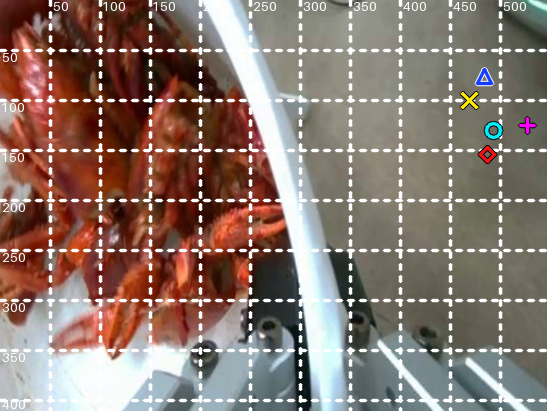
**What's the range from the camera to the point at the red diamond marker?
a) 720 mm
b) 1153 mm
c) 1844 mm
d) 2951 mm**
a

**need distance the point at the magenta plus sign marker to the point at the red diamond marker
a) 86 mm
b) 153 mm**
a

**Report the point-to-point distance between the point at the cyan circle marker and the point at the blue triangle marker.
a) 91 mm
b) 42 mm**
a

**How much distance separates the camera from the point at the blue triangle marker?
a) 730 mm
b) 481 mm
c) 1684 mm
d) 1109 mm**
a

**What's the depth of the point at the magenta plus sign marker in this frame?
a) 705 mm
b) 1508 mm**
a

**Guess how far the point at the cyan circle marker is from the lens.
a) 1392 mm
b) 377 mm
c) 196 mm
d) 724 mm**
d

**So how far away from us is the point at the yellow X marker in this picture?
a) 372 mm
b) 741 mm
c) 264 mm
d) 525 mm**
b

